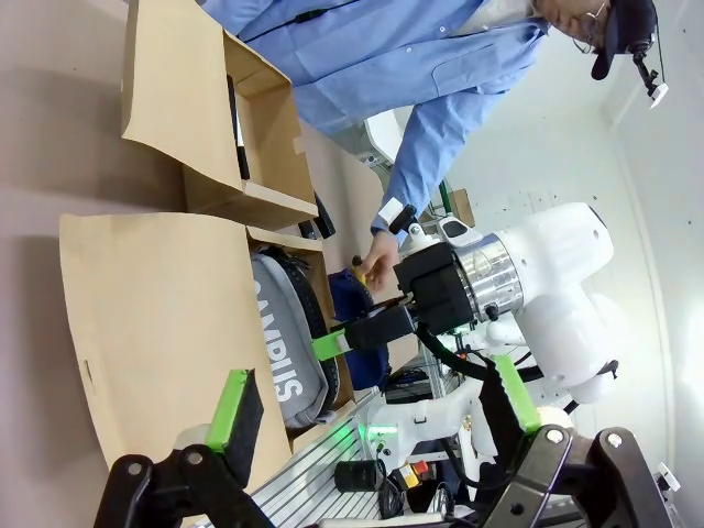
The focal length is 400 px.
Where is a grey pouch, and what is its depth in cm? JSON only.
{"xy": [306, 384], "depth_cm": 44.7}
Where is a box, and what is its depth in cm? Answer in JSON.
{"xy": [179, 55], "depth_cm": 30.1}
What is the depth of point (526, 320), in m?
0.41
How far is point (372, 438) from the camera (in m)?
1.01
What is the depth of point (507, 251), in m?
0.39
